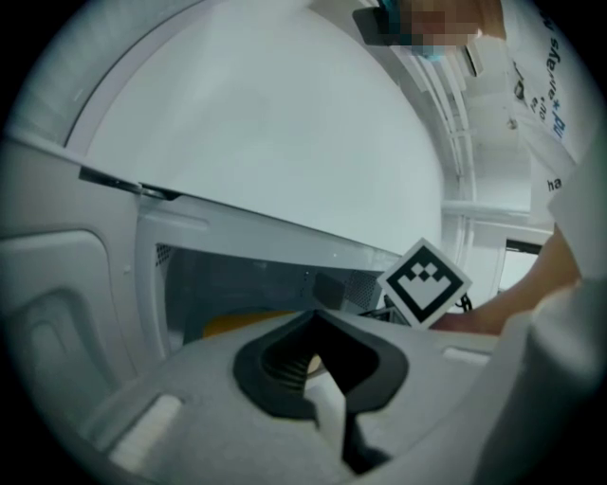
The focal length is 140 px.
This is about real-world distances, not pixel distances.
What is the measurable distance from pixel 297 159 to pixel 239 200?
257 mm

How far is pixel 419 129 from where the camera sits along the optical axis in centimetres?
119.5

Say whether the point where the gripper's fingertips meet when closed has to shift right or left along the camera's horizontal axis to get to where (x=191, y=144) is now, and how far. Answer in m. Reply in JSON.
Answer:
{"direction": "left", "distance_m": 0.332}

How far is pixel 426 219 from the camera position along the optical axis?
143.2cm

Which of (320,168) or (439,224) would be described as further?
(439,224)

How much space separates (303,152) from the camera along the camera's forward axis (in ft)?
1.610

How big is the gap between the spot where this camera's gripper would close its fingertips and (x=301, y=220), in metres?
0.438

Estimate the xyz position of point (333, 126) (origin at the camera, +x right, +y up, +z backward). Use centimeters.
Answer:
(12.3, 53.2, -54.5)

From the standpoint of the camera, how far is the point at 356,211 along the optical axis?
68.9 cm

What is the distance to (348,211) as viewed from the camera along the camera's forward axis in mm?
657

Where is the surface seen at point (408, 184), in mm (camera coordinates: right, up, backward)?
(870, 498, -1025)

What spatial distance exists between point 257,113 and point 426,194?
73.83 inches

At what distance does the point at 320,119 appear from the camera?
1.651 ft

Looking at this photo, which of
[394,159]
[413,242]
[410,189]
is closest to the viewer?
[394,159]

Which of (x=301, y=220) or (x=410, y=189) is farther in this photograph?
(x=410, y=189)

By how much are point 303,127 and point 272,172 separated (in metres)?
0.241

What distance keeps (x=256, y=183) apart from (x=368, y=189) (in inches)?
23.33

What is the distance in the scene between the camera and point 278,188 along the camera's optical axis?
1.510 ft

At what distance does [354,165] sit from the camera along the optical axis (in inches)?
25.27

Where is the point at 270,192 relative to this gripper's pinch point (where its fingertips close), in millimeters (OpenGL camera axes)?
(-125, 217, -339)

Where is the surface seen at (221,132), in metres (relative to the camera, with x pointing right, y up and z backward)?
(-0.255, 0.332, -0.330)

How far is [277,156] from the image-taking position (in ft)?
1.444

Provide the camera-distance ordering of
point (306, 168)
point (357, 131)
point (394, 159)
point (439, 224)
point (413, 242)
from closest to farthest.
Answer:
point (306, 168) < point (357, 131) < point (394, 159) < point (413, 242) < point (439, 224)

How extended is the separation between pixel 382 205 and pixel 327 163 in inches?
18.94

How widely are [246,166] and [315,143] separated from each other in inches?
11.81
